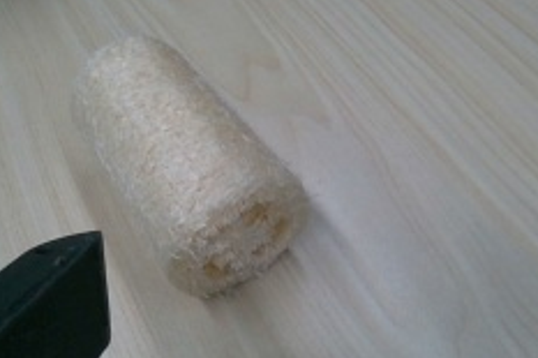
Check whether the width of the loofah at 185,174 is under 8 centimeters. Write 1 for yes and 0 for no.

1

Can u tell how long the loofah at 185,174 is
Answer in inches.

3.4

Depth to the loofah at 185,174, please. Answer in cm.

13.6

